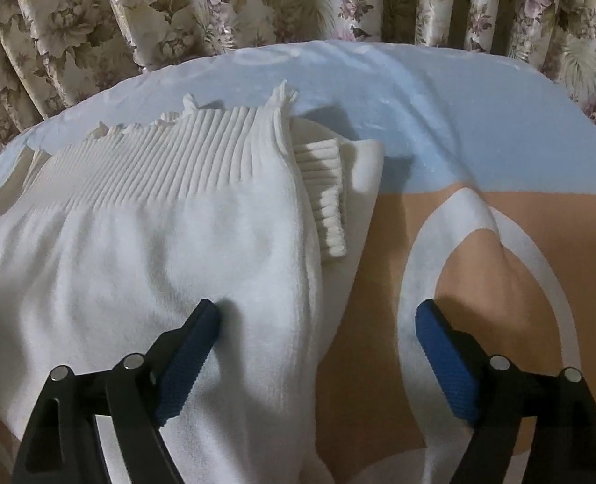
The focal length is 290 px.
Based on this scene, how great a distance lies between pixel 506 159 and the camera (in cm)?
15.0

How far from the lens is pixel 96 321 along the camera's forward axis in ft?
0.36

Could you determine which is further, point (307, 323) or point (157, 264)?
point (157, 264)

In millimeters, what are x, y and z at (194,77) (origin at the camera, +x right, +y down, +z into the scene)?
(-115, -177, 263)

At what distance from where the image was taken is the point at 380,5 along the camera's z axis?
1.062ft

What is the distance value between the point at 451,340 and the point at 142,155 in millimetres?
202

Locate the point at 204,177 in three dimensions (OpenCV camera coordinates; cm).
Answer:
(-4.9, -3.3, 14.2)

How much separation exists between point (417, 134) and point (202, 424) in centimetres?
19.4

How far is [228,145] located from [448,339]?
5.60 inches

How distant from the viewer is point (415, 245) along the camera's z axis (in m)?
0.13

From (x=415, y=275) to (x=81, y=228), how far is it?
18.7cm

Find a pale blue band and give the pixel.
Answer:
(455, 126)

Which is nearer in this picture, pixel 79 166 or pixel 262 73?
pixel 79 166

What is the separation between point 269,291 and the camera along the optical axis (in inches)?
4.07

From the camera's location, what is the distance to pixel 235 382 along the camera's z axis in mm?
93

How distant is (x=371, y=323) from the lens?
0.12 metres

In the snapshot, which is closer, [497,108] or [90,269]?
[90,269]

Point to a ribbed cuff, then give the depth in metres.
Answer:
[324, 206], 0.120 metres

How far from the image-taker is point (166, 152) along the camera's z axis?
0.17m
